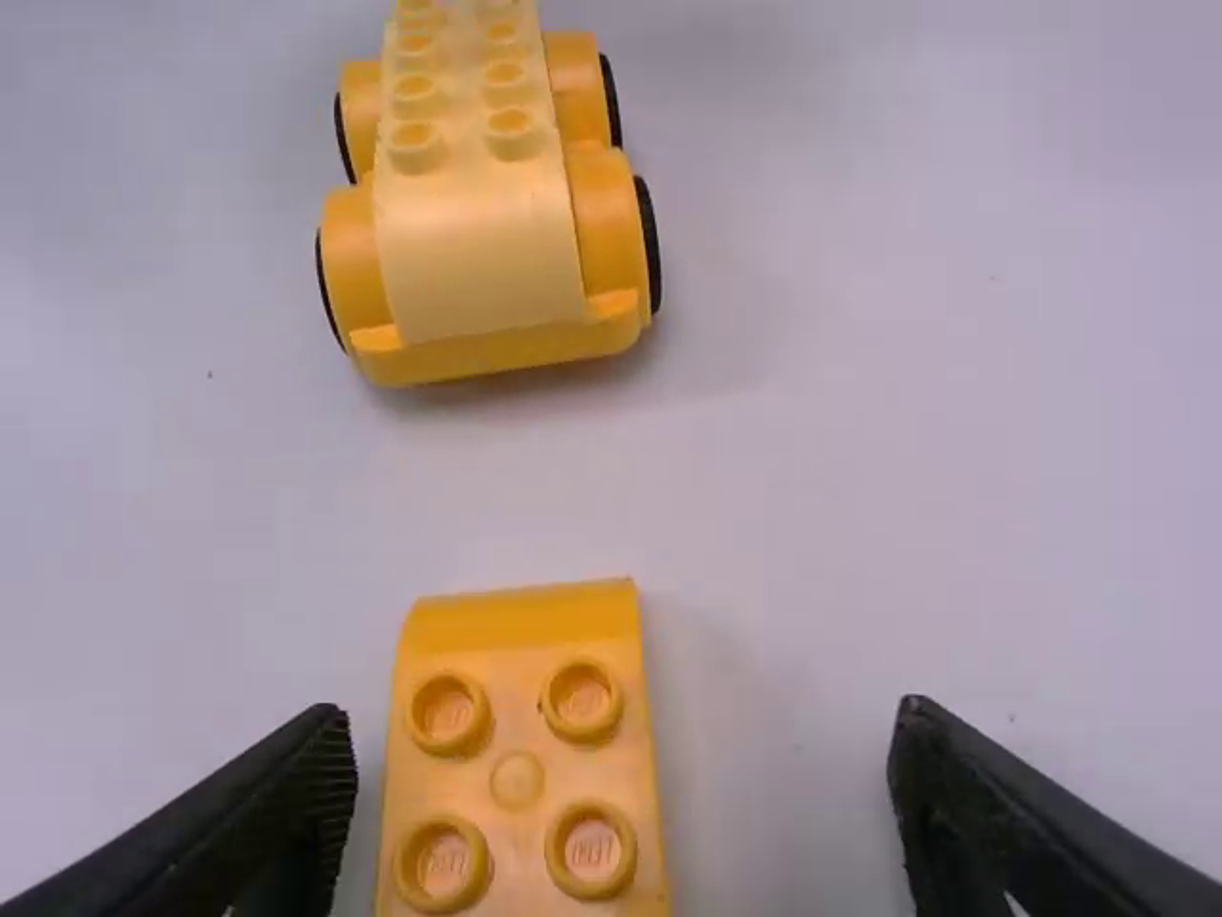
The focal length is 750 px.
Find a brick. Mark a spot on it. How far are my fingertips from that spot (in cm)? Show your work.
Where the fingertips would meet: at (618, 742), depth ≈ 9.5 cm
Brick: at (518, 765), depth ≈ 8.4 cm
Ahead = object depth - fingertip depth = 8.4 - 9.5 = -1.1 cm
Right of the fingertips ≈ -1.1 cm
Down from the fingertips ≈ -0.1 cm
Straight-line distance = √(ahead² + right² + down²) = √((-1.1)² + (-1.1)² + (-0.1)²) = 1.6 cm
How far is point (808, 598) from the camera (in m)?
0.118
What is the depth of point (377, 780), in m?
0.106
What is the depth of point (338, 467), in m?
0.138
